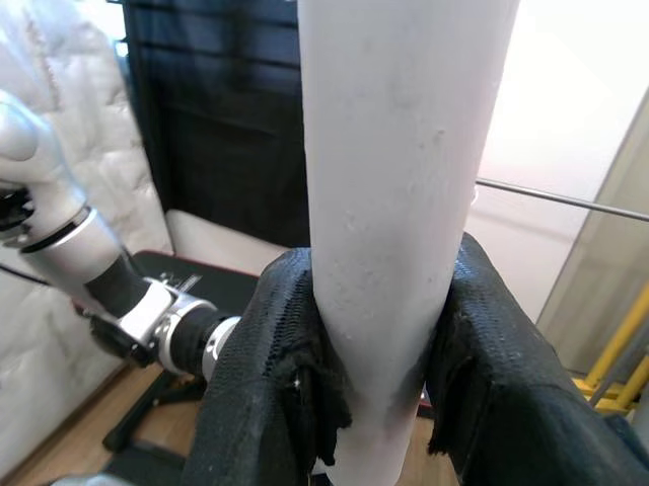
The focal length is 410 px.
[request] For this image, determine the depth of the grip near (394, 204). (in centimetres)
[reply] 5.6 cm
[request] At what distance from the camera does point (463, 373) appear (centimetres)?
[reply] 6.1 cm
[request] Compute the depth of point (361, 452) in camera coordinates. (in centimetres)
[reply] 8.9 cm
